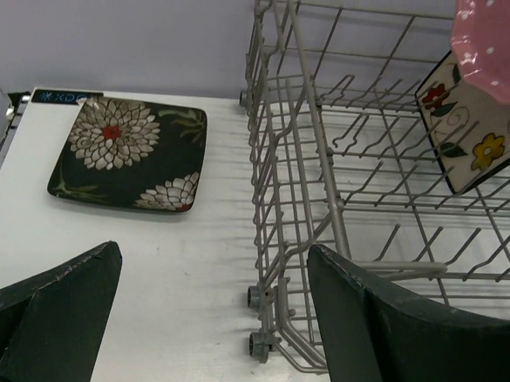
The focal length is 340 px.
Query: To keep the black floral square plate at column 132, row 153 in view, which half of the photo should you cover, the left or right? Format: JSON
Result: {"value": "right"}
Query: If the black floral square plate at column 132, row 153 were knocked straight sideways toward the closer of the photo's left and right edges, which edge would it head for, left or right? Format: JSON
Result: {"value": "left"}
